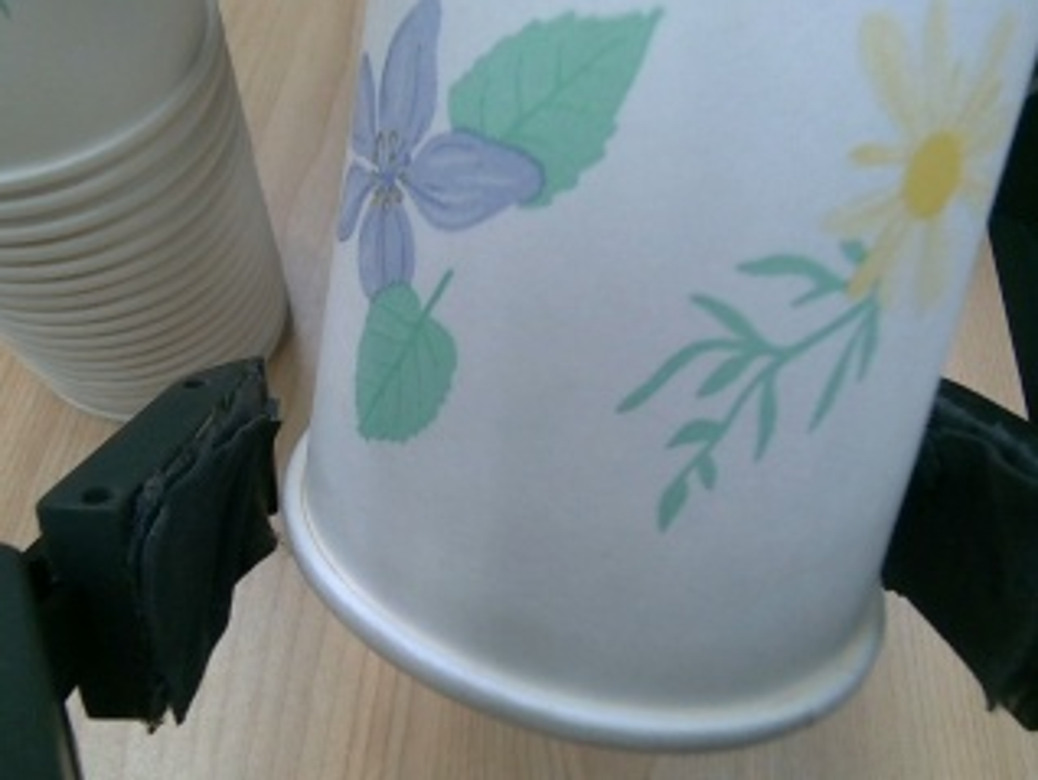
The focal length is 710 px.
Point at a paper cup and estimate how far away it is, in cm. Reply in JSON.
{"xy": [667, 184], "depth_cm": 5.0}
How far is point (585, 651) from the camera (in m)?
0.063
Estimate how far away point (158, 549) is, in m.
0.069
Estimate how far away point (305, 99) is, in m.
0.244
